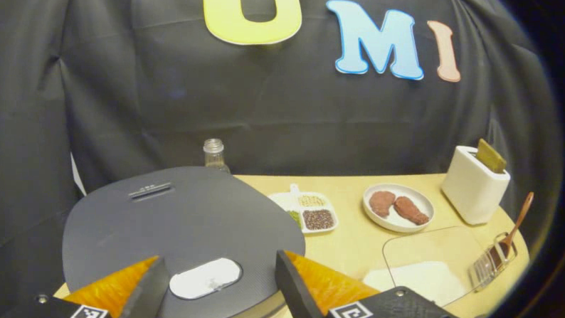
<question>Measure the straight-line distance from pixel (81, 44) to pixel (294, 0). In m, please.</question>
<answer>0.747 m</answer>
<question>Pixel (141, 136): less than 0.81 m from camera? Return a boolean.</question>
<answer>true</answer>
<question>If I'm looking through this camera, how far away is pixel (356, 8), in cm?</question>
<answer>59.6 cm</answer>
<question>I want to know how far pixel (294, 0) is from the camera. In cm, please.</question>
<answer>56.3 cm</answer>
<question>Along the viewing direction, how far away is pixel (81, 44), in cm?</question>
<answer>44.7 cm</answer>
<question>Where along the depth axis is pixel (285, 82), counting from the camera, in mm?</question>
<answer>678 mm</answer>
